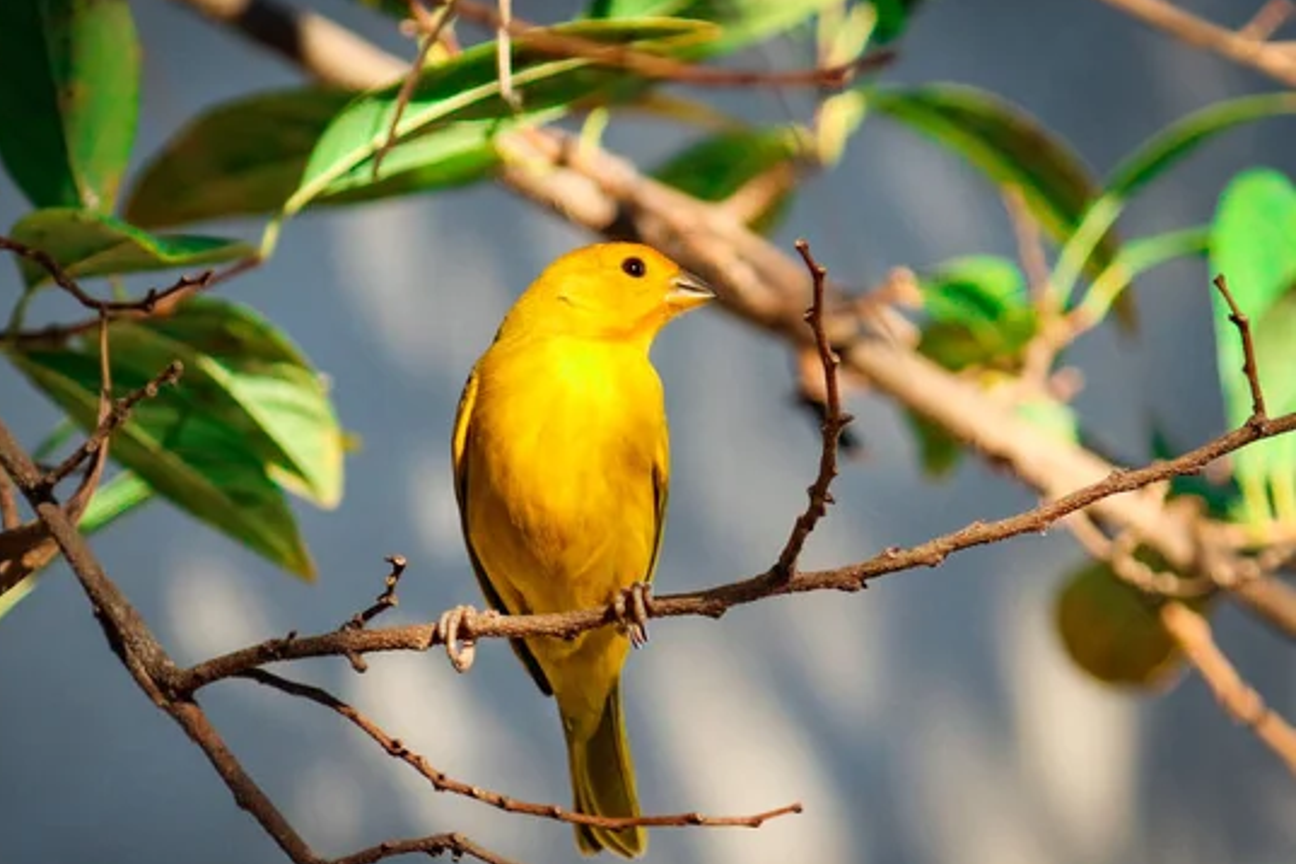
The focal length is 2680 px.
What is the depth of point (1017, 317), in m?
0.800
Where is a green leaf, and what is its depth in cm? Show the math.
Pixel: (471, 102)
Edges: (283, 208), (703, 25)
Apparent size = √((703 - 283)² + (208 - 25)²) = 458 px
True size ≈ 9.8 cm
Distance from the camera = focal length · true size / apparent size = 2680 · 9.8 / 458 = 57.3 cm
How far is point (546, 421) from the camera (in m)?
0.615
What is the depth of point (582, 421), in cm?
61.5
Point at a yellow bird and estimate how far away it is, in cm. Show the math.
Pixel: (573, 491)
Edges: (578, 843), (582, 249)
Apparent size = √((582 - 578)² + (843 - 249)²) = 594 px
True size ≈ 13.8 cm
Distance from the camera = focal length · true size / apparent size = 2680 · 13.8 / 594 = 62.3 cm
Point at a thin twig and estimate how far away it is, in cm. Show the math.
Pixel: (491, 795)
Edges: (240, 674), (800, 809)
Apparent size = √((800 - 240)² + (809 - 674)²) = 576 px
True size ≈ 10.9 cm
Distance from the camera = focal length · true size / apparent size = 2680 · 10.9 / 576 = 50.7 cm
